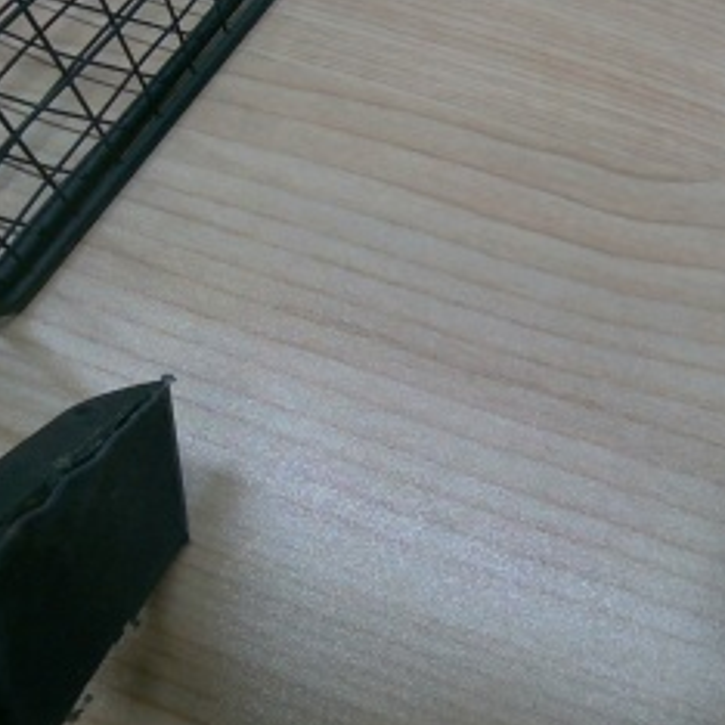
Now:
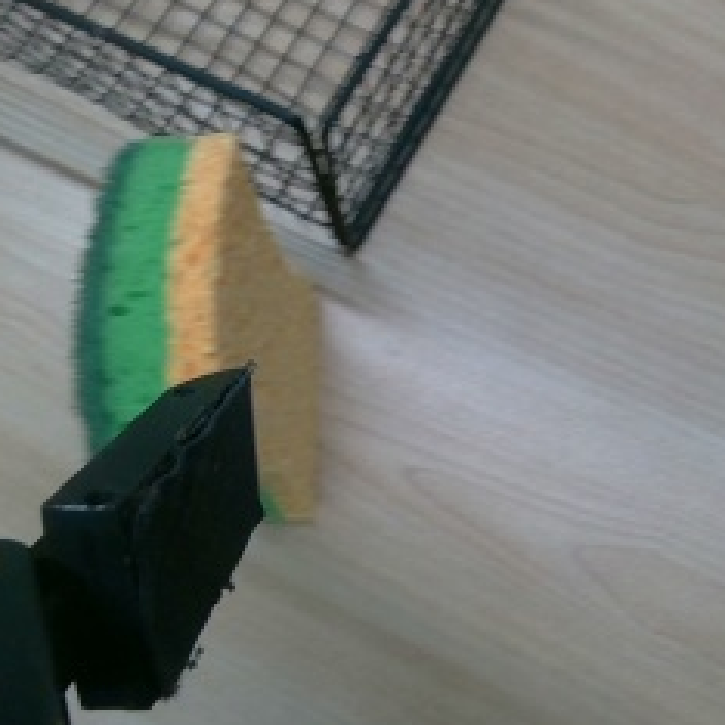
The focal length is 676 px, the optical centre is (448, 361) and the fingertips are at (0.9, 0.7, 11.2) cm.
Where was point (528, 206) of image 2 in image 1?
[377, 208]
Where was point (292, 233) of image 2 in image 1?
out of view
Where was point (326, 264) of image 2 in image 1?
out of view
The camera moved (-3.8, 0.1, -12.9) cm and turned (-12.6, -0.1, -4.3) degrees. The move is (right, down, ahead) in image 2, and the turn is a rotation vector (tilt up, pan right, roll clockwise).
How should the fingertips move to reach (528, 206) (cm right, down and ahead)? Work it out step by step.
In image 1: (377, 208)
Lens distortion: small
Without the rotation = (377, 208) rotated by (12.6, 0.1, 4.3) degrees = (391, 35)
Disparity in y = 35 - 206 = -171 px
Pixels from centre = 35 - 361 = -326 px
Depth = (focal length * move down - pixels from centre * move ahead) / disparity = (676 * 0.1 - (-326) * (-12.9)) / (-171) = (67.6 - 4205.4) / (-171) = -4137.8 / (-171) = 24.2 cm
Right of the camera = (x - centre x) * depth / focal length = (528 - 448) * 24.2 / 676 = 2.9 cm
Down from the camera = (y - centre y) * depth / focal length = (206 - 361) * 24.2 / 676 = -5.5 cm
Offset = (right, down, depth) - fingertips = (2.9, -5.5, 24.2) - (0.9, 0.7, 11.2) = (2.0, -6.2, 13.0) cm
Between the fingers? no
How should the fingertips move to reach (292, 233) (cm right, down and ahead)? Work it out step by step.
In image 1: out of view, so can't triangulate
Depth by eye ≈ 23.8 cm
Right of the camera = (x - centre x) * depth / focal length = (292 - 448) * 23.8 / 676 = -5.5 cm
Down from the camera = (y - centre y) * depth / focal length = (233 - 361) * 23.8 / 676 = -4.5 cm
Offset = (right, down, depth) - fingertips = (-5.5, -4.5, 23.8) - (0.9, 0.7, 11.2) = (-6.4, -5.2, 12.6) cm
Between the fingers? no
